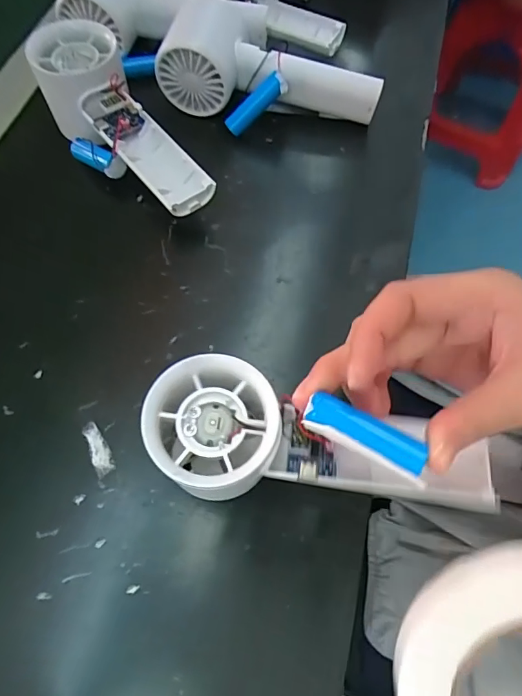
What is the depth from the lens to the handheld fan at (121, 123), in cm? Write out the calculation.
Edge pixels: (46, 24), (179, 217)
Real size across the view ≈ 15.4 cm
Size in the image = √((179 - 46)² + (217 - 24)²) = 234 px
Focal length ≈ 450 px
Distance = focal length × real size / size in the image = 450 × 15.4 / 234 = 29.6 cm
